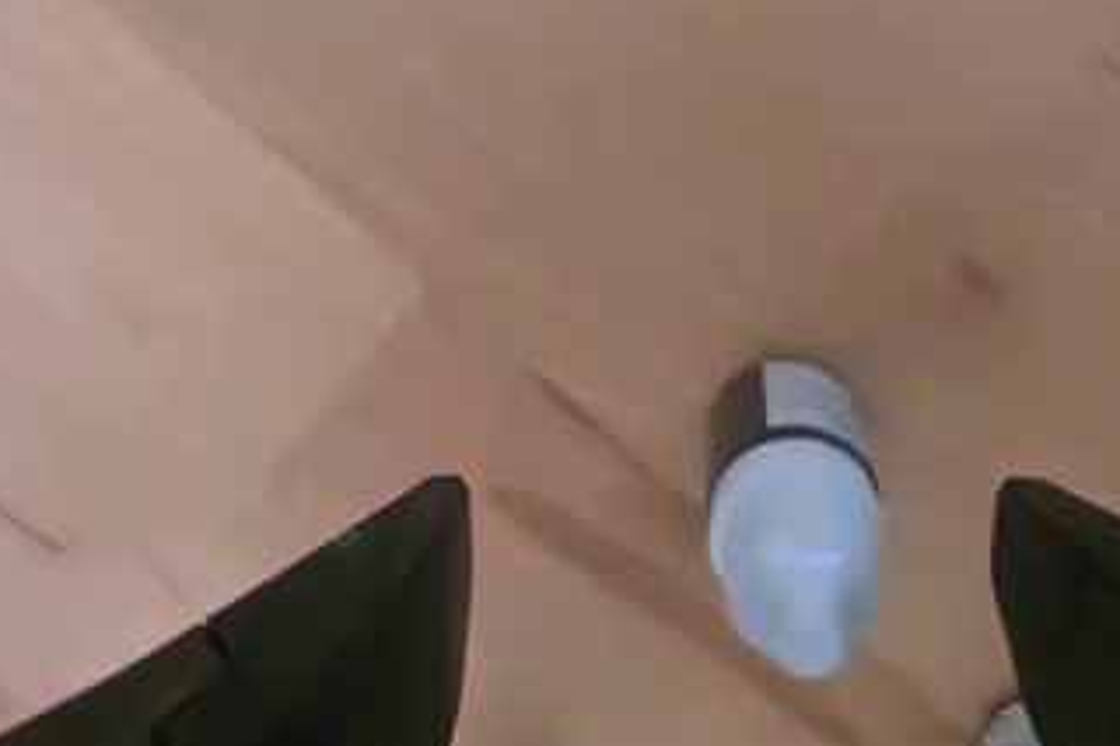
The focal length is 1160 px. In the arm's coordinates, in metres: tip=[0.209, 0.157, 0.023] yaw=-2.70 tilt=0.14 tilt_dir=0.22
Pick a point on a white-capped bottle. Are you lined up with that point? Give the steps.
White-capped bottle: at (792, 509)
Spot straight below the gripper: (776, 492)
Error right in the picture ≈ 0.001 m
Error up in the picture ≈ -0.002 m
Picture right, in the arm's axes = (cos(yaw), sin(yaw)) = (cos(-2.70), sin(-2.70)) = (-0.904, -0.427)
Picture up, in the arm's axes = (-sin(yaw), cos(yaw)) = (0.427, -0.904)
Move = error right × picture right + error up × picture up = 0.001 × (-0.904, -0.427) + (-0.002) × (0.427, -0.904) = (-0.002, 0.001) m
Target = tip + move = (0.209, 0.157) + (-0.002, 0.001) = (0.207, 0.158) m
Length of the move = √((-0.002)² + 0.001²) = 0.002 m
Lined up (within 0.02 m)? 0.002 < 0.02, so yes
